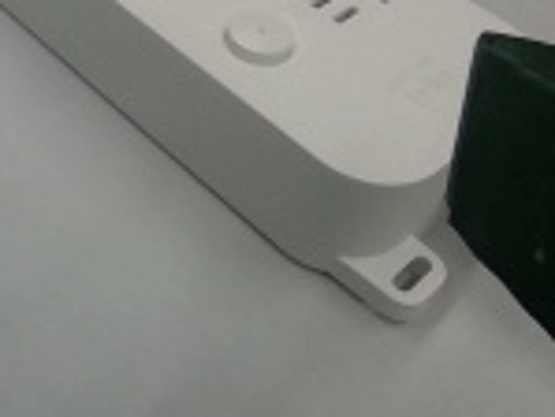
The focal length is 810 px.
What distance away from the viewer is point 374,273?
17.3 centimetres

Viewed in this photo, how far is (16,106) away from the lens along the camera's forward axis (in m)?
0.19

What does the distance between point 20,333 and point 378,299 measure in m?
0.07

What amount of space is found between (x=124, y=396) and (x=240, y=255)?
0.134 feet

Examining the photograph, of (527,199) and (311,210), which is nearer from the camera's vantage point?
(527,199)

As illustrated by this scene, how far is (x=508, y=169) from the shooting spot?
0.10m

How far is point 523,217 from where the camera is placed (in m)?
0.10

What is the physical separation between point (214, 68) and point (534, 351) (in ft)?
0.28

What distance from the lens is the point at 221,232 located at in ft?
0.59

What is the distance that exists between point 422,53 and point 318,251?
0.05 m

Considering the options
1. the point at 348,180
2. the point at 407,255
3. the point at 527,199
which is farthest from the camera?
the point at 407,255

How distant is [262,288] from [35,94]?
7.3 cm

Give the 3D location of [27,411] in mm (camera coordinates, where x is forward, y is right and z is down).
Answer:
(145, -45, 37)

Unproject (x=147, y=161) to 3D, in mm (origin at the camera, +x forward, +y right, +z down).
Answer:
(187, -30, -11)

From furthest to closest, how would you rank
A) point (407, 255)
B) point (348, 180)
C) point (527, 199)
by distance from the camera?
point (407, 255) → point (348, 180) → point (527, 199)

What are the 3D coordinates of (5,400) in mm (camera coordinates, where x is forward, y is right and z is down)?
(146, -50, 36)

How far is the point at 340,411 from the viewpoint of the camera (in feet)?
0.53

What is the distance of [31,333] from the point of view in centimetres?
15.4

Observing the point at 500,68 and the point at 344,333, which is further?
the point at 344,333

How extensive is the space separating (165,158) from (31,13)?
54 mm

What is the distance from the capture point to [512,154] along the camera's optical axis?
101 millimetres

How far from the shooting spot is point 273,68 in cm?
16.9

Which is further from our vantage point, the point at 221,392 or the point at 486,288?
the point at 486,288
